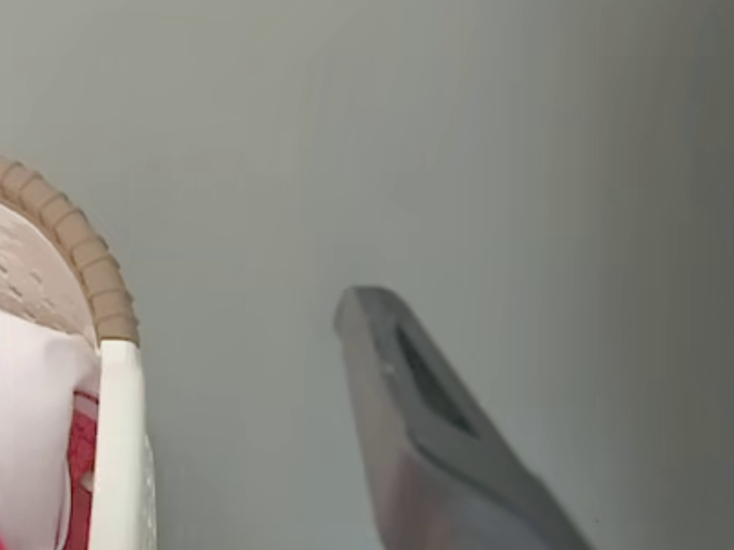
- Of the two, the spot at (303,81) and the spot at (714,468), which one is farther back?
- The spot at (303,81)
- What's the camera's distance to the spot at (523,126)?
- 38.3 centimeters
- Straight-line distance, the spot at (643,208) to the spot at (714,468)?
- 9.8 centimeters
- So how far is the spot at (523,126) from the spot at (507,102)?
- 1.3 centimeters
